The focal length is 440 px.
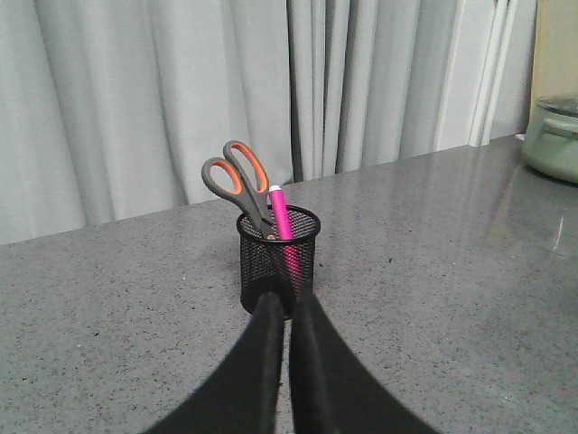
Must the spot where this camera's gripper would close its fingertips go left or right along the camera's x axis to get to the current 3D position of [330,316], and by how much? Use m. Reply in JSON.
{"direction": "right", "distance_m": 0.044}

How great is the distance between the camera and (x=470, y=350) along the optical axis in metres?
0.439

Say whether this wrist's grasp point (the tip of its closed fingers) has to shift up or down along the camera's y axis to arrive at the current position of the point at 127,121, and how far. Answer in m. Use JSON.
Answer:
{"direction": "up", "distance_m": 0.140}

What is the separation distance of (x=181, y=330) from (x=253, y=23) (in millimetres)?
495

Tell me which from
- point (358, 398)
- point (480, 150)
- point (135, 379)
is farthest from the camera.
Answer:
point (480, 150)

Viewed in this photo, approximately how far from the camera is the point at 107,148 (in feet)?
2.036

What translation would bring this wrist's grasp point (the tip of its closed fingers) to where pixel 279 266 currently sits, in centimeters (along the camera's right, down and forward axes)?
(-0.9, 3.3, 32.3)

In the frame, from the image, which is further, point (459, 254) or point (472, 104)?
point (472, 104)

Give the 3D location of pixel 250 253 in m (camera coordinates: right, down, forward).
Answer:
(-0.039, 0.055, 0.451)

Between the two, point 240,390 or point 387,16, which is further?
point 387,16

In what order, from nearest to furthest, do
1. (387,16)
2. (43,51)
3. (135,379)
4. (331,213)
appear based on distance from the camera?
1. (135,379)
2. (43,51)
3. (331,213)
4. (387,16)

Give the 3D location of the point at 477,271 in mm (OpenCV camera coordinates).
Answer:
(240, 93, 572)

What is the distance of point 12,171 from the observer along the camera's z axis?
562 millimetres

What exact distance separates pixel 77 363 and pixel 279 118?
530 mm

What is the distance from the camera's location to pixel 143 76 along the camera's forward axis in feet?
2.019

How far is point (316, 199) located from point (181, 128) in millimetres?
252

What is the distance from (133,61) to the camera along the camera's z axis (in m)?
0.598

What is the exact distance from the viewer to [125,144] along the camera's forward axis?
0.626 metres

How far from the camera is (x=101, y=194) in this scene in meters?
0.653

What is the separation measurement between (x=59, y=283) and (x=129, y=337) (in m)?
0.138

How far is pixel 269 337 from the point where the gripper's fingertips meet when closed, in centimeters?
2.9

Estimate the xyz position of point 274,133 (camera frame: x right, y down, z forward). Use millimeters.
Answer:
(-28, -121, 816)

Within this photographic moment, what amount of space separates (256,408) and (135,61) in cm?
60.9

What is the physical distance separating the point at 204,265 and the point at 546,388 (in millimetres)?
382

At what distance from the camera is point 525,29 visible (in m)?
1.081

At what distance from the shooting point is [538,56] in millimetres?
1112

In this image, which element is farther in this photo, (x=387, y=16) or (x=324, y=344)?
(x=387, y=16)
